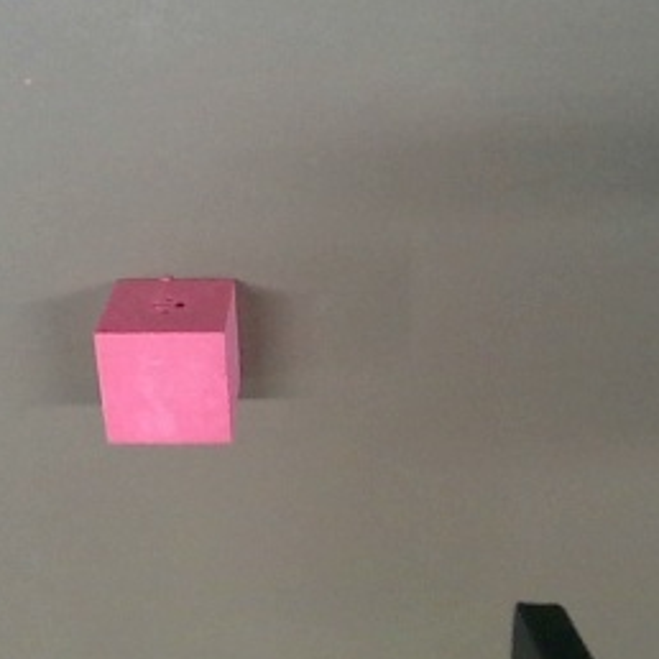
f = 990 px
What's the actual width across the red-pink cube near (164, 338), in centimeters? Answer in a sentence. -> It's about 6.5cm across.
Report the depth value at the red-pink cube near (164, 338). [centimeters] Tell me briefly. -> Roughly 44.9cm from the viewpoint.
